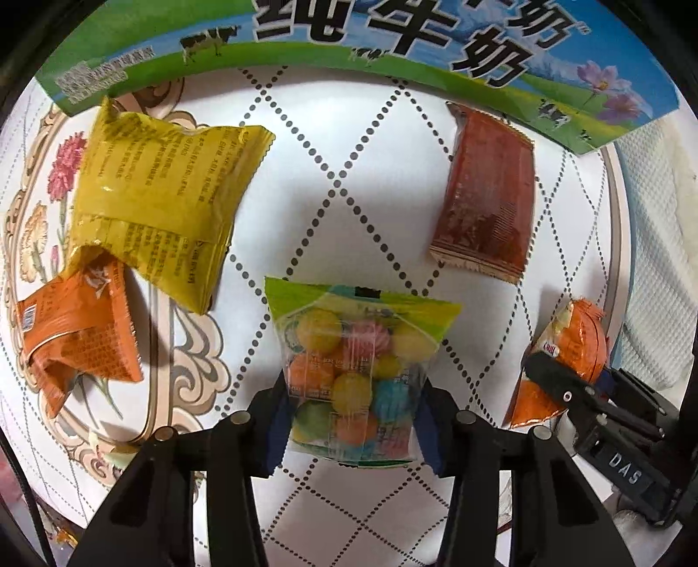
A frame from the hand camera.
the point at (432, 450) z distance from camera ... 70 millimetres
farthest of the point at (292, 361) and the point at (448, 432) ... The point at (292, 361)
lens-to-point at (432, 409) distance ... 84 millimetres
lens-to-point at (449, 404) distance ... 84 millimetres
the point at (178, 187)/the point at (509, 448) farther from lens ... The point at (178, 187)
